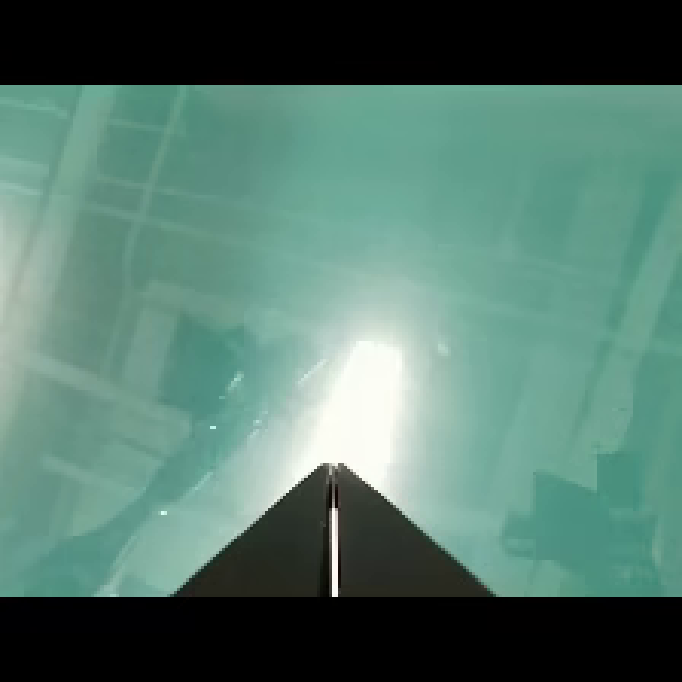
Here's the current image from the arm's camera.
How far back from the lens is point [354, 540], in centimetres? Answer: I'd estimate 12.6 centimetres.
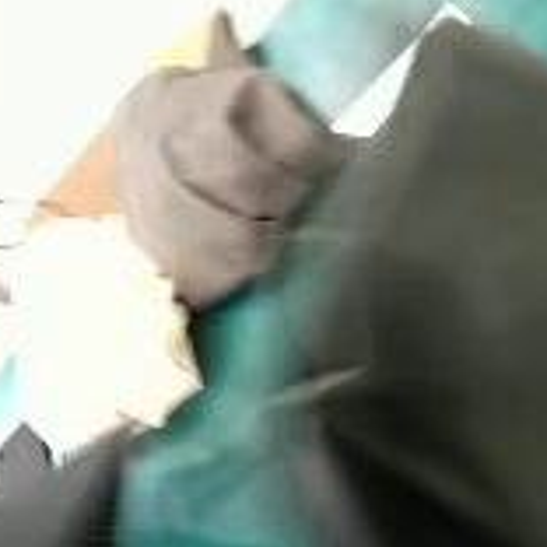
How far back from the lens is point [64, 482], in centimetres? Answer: I'd estimate 12.7 centimetres.
